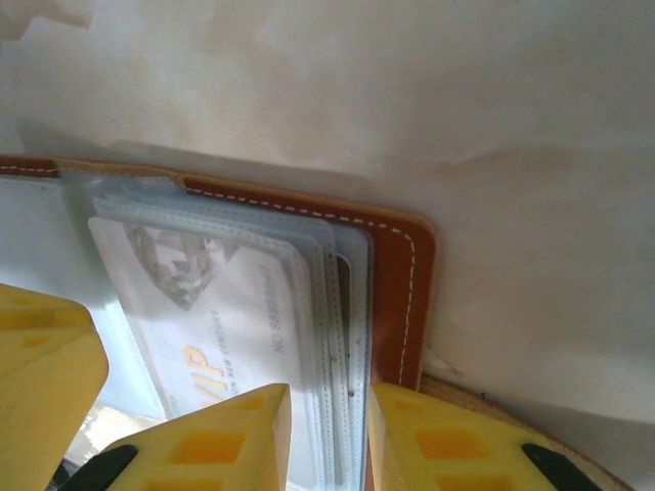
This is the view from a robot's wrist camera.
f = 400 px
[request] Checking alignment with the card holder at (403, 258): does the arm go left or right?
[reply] right
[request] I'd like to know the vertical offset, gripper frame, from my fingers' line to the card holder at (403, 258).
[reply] up: 1.5 inches
